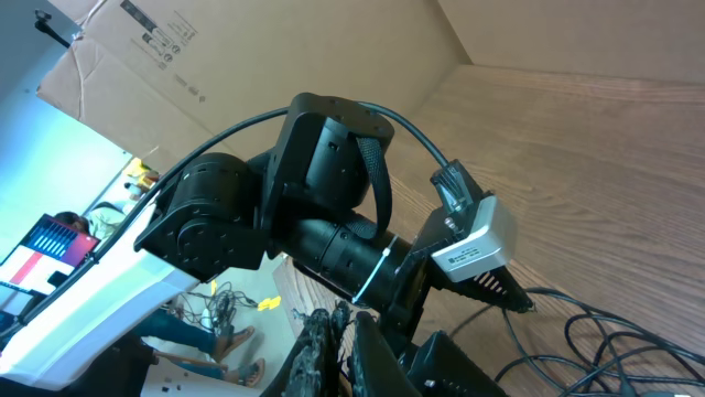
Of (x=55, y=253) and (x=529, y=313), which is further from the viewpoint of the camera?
(x=55, y=253)

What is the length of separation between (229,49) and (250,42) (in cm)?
4.9

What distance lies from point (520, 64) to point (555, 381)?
0.67 metres

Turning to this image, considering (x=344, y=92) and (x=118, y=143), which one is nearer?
(x=118, y=143)

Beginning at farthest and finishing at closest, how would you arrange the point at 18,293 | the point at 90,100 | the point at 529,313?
the point at 18,293
the point at 90,100
the point at 529,313

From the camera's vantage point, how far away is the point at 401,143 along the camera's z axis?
0.99 m

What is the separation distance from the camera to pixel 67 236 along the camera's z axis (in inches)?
98.48

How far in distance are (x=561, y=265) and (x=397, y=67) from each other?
663 mm

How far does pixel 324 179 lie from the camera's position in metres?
0.23

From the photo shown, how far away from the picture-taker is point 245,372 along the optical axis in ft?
7.50

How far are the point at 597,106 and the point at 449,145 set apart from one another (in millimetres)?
298

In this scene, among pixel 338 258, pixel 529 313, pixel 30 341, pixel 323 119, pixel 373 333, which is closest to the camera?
pixel 373 333

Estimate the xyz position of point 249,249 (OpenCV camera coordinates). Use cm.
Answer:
(-6.9, 3.7, 24.7)

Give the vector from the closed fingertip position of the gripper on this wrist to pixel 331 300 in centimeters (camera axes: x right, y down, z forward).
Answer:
(-4.1, 19.8, 70.8)

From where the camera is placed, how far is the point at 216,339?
2623 millimetres

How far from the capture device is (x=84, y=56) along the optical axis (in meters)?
0.70

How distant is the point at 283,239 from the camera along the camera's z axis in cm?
26.8

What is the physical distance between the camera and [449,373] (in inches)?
7.92

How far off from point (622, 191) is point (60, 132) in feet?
14.68

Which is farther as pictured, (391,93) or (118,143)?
(391,93)

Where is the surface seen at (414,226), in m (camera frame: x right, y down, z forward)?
(0.139, 0.064, 0.764)

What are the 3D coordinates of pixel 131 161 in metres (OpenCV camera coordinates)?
(-2.352, -0.379, 3.832)

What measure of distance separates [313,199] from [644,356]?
1.407ft

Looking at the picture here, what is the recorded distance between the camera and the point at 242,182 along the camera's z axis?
0.26m

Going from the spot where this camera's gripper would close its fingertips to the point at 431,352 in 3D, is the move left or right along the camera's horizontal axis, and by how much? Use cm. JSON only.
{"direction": "right", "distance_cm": 4.6}

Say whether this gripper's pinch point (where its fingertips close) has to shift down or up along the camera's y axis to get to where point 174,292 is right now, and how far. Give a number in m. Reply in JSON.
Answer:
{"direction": "down", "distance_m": 0.038}

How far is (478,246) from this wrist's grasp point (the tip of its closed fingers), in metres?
0.12
